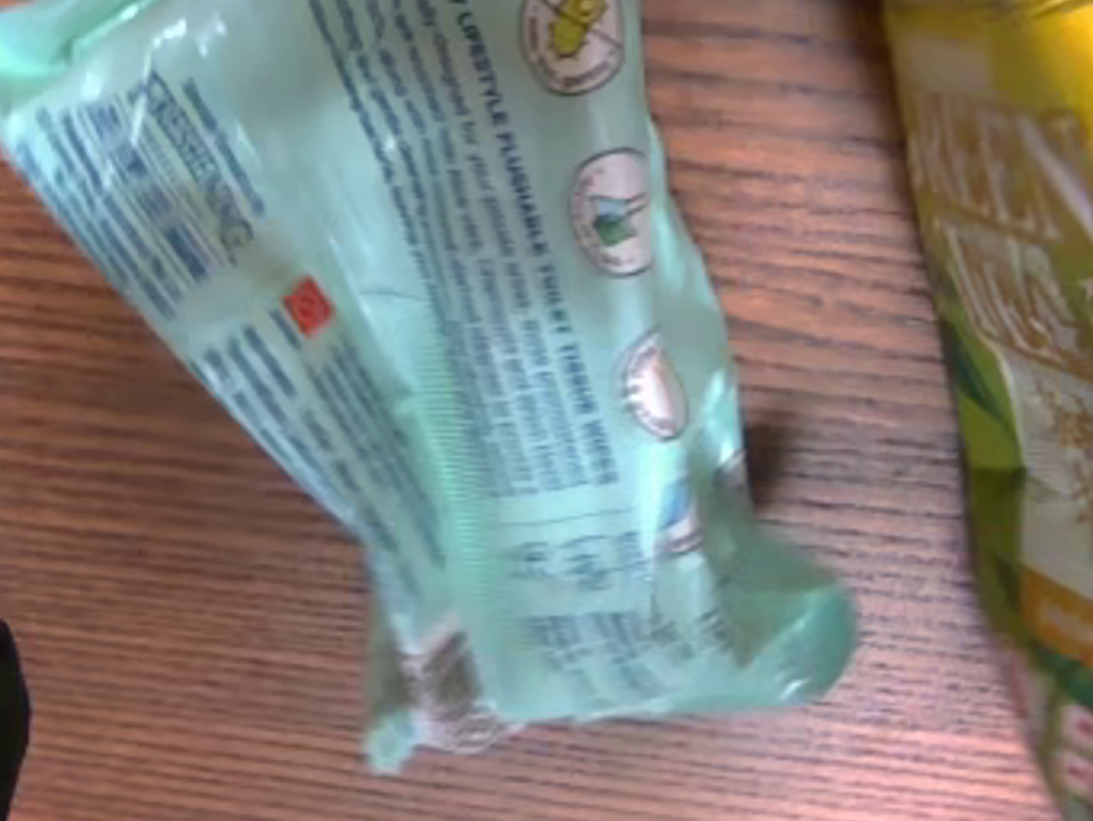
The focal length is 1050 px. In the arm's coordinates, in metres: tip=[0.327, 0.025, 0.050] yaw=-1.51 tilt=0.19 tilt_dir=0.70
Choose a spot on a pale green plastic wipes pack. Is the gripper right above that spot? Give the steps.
Pale green plastic wipes pack: at (309, 110)
Spot straight below the gripper: (568, 548)
Offset right in the image ≈ -0.027 m
Offset up in the image ≈ 0.049 m
Image right, in the arm's axes = (cos(yaw), sin(yaw)) = (cos(-1.51), sin(-1.51)) = (0.061, -0.998)
Image up, in the arm's axes = (-sin(yaw), cos(yaw)) = (0.998, 0.061)
Move = offset right · image right + offset up · image up = -0.027 · (0.061, -0.998) + 0.049 · (0.998, 0.061) = (0.047, 0.030) m
New position = tip + move = (0.327, 0.025) + (0.047, 0.030) = (0.374, 0.055) m
Length of the move = √(0.047² + 0.030²) = 0.056 m
Lined up (within 0.02 m)? 0.056 ≥ 0.02, so no
